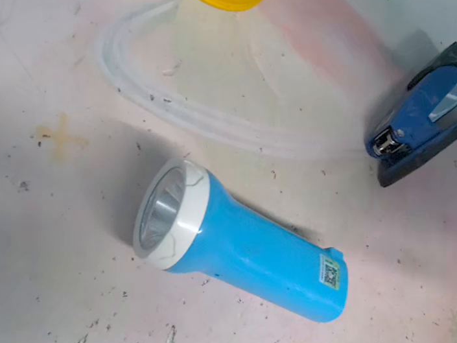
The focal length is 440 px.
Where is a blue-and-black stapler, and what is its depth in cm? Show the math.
Pixel: (406, 141)
Opposite edges: (406, 87), (450, 144)
Span in pixels = √((450 - 406)² + (144 - 87)²) = 72 px
Actual span ≈ 5.0 cm
Depth = focal length × actual span / span in pixels = 440 × 5.0 / 72 = 30.6 cm
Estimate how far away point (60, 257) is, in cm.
19.7
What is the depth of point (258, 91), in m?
0.274
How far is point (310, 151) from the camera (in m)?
0.286
